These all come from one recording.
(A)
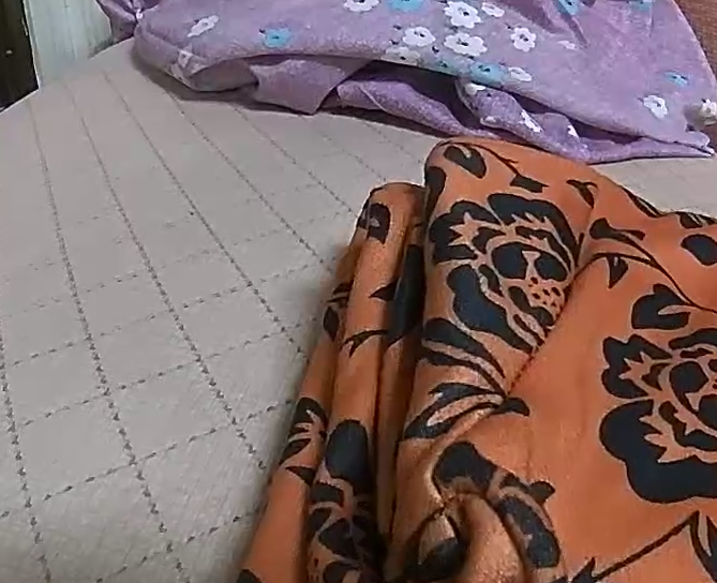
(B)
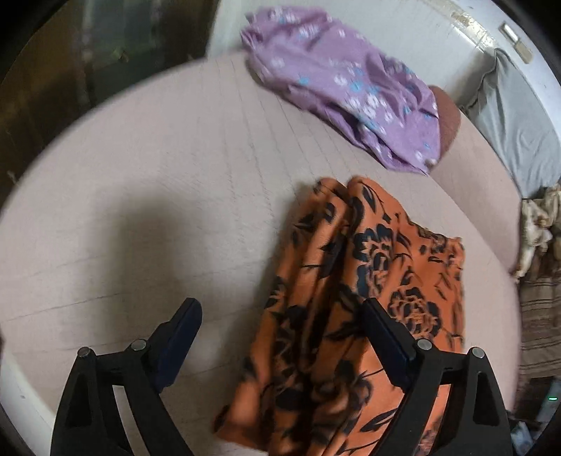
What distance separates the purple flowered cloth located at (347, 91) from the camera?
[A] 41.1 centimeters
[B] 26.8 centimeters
B

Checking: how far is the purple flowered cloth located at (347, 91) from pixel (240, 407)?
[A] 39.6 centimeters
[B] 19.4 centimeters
A

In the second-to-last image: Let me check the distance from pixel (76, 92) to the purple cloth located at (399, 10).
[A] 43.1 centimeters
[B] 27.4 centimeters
B

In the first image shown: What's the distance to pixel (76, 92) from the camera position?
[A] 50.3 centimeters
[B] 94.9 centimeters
A

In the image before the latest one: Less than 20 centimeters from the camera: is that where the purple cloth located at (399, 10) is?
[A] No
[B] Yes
A

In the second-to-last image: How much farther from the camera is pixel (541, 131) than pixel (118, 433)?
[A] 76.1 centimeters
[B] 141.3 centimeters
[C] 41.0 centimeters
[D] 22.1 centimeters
D

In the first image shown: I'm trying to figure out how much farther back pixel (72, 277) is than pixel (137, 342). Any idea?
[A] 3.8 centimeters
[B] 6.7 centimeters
A

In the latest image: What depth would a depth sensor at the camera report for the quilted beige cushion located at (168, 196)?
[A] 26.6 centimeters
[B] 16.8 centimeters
B

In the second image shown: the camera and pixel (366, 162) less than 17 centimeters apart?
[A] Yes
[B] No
B

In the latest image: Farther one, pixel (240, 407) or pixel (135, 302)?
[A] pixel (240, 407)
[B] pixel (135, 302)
B

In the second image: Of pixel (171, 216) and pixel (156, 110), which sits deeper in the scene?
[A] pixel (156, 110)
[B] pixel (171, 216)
A

